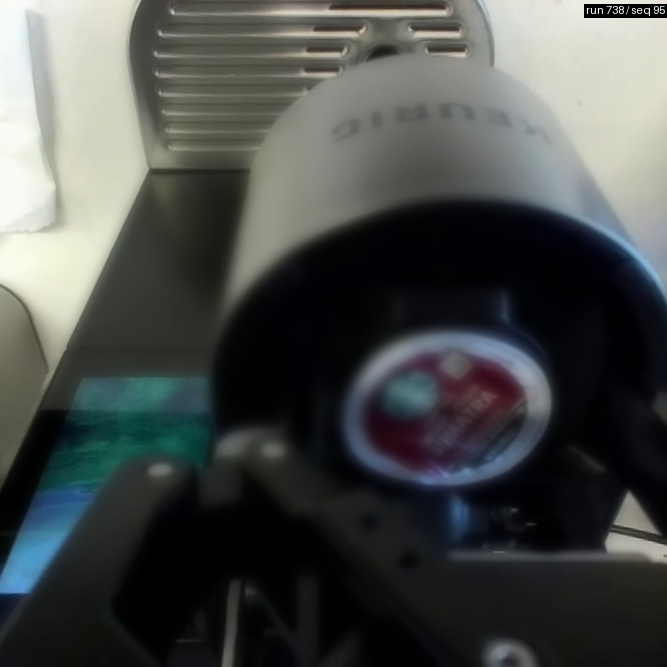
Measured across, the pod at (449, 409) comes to 5.1cm.
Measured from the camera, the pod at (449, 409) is 17.1cm away.
